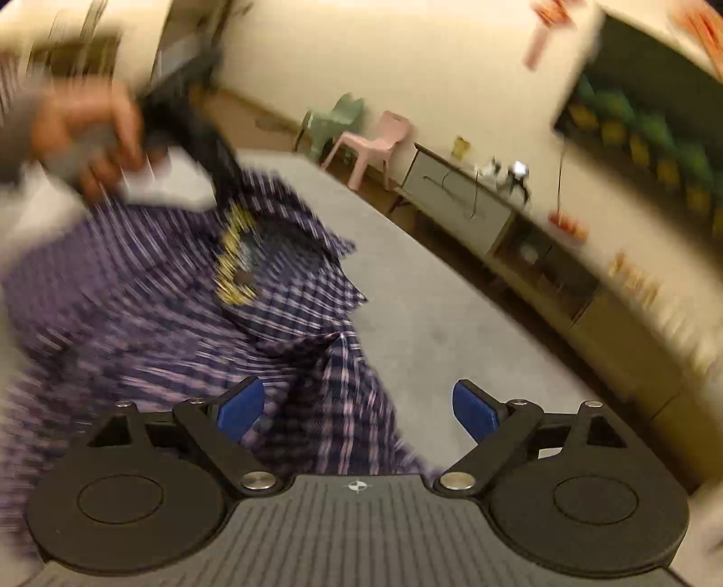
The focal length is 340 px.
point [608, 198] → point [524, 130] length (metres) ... 0.55
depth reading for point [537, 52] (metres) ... 1.18
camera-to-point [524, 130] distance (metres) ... 1.40
